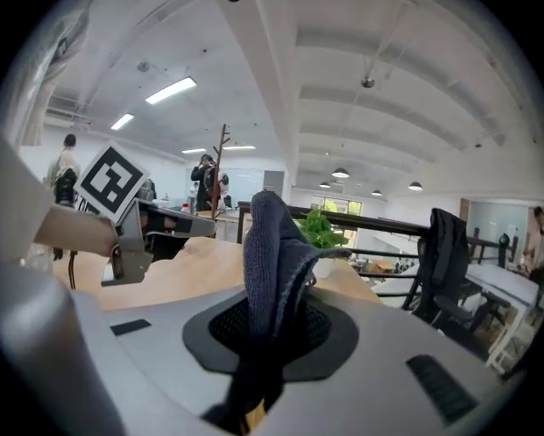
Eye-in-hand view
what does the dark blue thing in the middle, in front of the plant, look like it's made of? knitted or woven fabric
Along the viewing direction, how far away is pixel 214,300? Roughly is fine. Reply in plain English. Depth: 3 inches.
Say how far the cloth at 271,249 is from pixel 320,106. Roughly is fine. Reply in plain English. ~153 inches
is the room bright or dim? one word Bright
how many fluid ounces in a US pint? There are 16 US fluid ounces in a US pint.
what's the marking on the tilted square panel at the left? black and white fiducial-style marker
